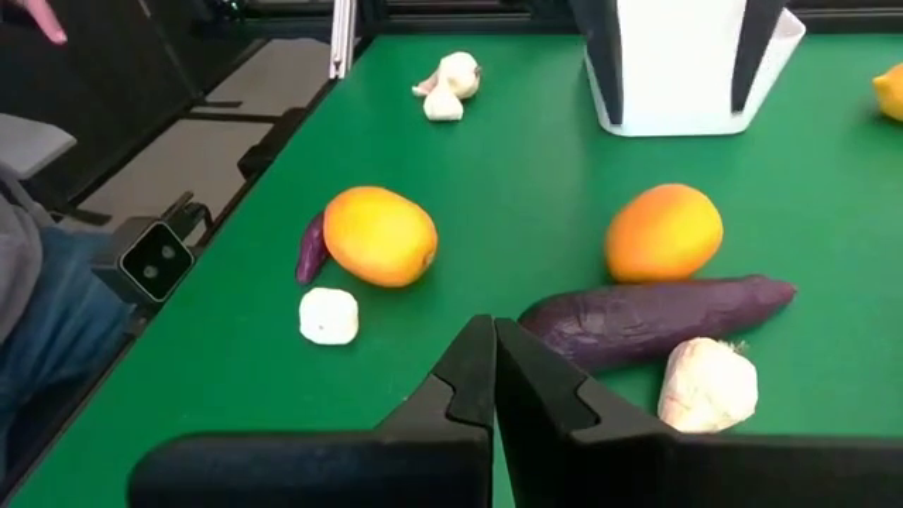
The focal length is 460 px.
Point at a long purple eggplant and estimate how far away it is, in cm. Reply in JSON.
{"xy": [615, 325], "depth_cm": 22.4}
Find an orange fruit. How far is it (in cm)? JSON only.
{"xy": [381, 237], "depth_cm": 26.7}
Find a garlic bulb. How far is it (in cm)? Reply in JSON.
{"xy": [710, 390], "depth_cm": 20.1}
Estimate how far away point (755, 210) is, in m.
0.318
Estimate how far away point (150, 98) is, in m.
2.155
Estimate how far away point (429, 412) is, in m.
0.062
